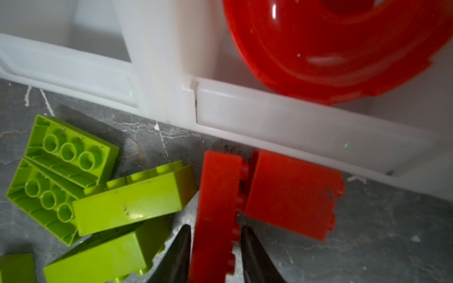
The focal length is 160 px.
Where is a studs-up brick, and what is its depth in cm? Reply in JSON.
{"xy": [154, 193], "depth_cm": 8.5}
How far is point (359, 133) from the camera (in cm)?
6.1
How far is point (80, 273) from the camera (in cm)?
9.1
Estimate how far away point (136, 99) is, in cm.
7.7
